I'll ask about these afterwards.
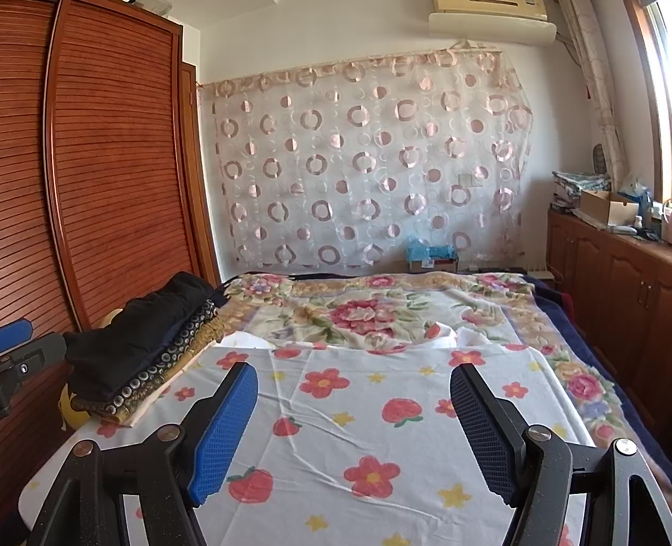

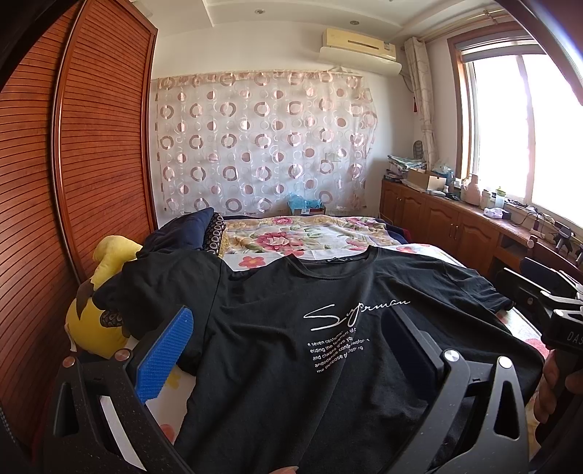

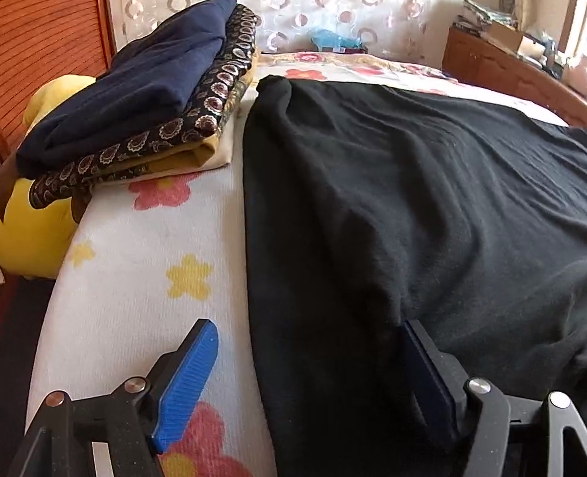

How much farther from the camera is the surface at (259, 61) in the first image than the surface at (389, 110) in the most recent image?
1.65 m

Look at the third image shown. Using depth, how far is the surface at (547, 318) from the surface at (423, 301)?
~0.07 m

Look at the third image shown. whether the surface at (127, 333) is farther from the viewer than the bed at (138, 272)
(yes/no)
no

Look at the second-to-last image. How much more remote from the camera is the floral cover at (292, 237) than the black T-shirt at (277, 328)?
~0.96 m

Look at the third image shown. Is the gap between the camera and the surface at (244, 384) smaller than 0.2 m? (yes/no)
yes

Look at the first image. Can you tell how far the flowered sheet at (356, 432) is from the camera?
~0.32 m

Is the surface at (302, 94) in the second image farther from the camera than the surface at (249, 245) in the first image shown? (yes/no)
no

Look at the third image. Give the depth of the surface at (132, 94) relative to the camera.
~0.15 m

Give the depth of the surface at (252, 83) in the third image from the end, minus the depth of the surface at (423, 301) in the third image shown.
1.80 m

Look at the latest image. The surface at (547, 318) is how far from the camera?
~0.11 m

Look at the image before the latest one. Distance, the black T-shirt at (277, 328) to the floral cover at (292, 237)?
~0.97 m

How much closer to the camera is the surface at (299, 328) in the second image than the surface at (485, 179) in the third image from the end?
1.59 m

